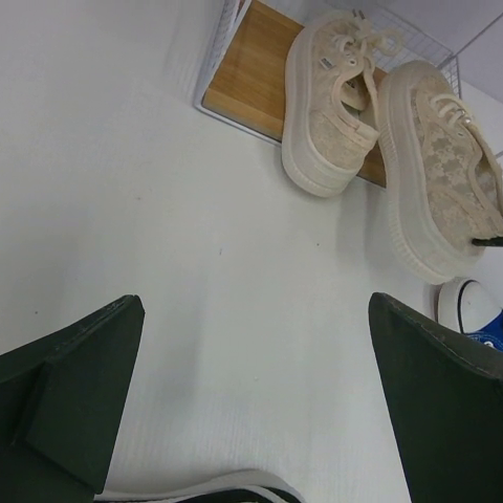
Q: The black-and-white sneaker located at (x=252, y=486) is the target. Which way does the beige shoe located at (x=442, y=170) have to move in the image to reach it, right or left?
A: Left
Q: So if the white sole located at (x=421, y=246) were to go to where the black-and-white sneaker located at (x=252, y=486) is, what's that move in the camera's left/right, up/down and forward/back?
A: 5.6 inches to the left / 6.5 inches down / 2.5 inches back
Q: In comparison with the blue shoe located at (x=468, y=311), is the black-and-white sneaker positioned left or right in the photo?
A: Left
Q: With an aperture of 2.5 inches, is the gripper too narrow for the beige shoe located at (x=442, y=170)? Return a boolean.
A: True
